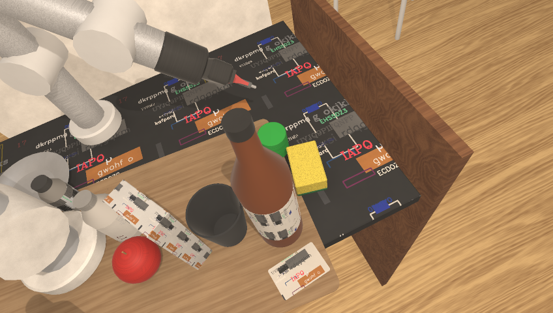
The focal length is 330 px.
Please determine whether the sponge at [306, 168] is closer to the camera than the spot at [9, 167]. Yes or no?
Yes

How far off is the bottle at [55, 192] from whoever took this picture in inches? Round it.
23 inches

For this image, determine the depth of the cup at [216, 215]. (Unit: inches) Round it.
23 inches

Tell which is farther away: the spot at [234, 25] or the spot at [281, 233].
The spot at [234, 25]

For this image, determine the depth of the box at [157, 224]. (Unit: inches) Round it.
16 inches

Along the viewing direction, how far away is the spot at [200, 90] in inches? Round it.
30 inches

